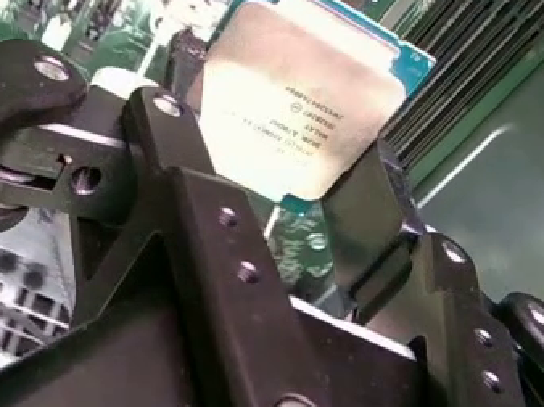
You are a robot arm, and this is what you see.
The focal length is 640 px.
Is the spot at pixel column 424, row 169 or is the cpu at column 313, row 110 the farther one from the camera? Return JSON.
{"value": "spot at pixel column 424, row 169"}
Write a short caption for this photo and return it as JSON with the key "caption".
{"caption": "A black robotic gripper holding a computer processor"}
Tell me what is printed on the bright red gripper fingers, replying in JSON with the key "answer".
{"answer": "The gripper fingers are black, not bright red, and no printing can be seen on them."}
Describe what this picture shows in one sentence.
A black mechanical gripper holds a square processor with a metallic top and a blue-green edge, with electronic hardware visible behind it.
